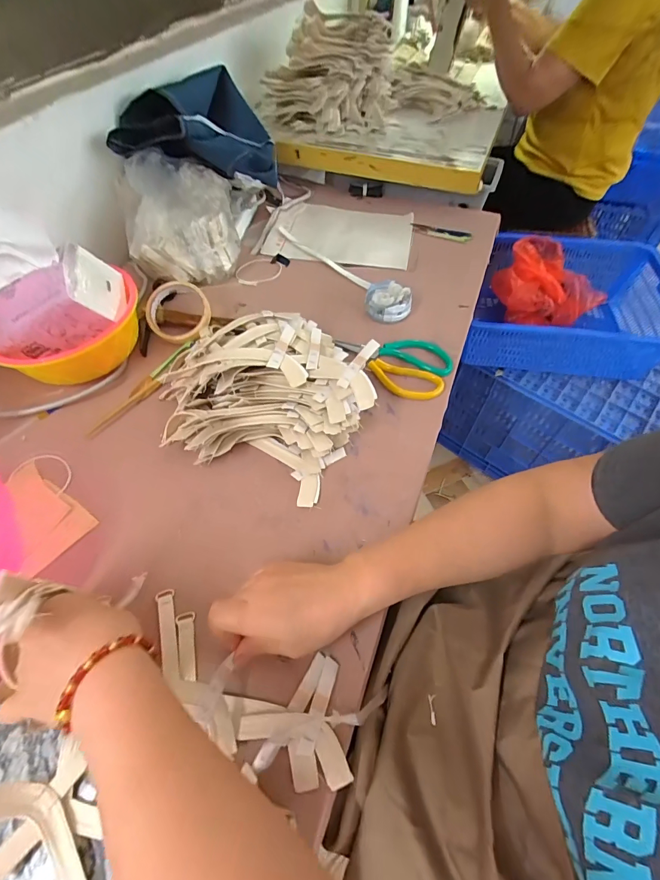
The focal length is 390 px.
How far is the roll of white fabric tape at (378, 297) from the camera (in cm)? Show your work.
Edges: (279, 233), (412, 298)
Physical size ≈ 25.3 cm
Apparent size = √((412 − 279)² + (298 − 233)²) = 148 px
Depth = focal length × physical size / apparent size = 390 × 25.3 / 148 = 66.7 cm
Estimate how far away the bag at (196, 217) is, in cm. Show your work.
Edges: (119, 201), (258, 201)
Physical size ≈ 21.5 cm
Apparent size = 258 − 119 = 139 px
Depth = focal length × physical size / apparent size = 390 × 21.5 / 139 = 60.3 cm
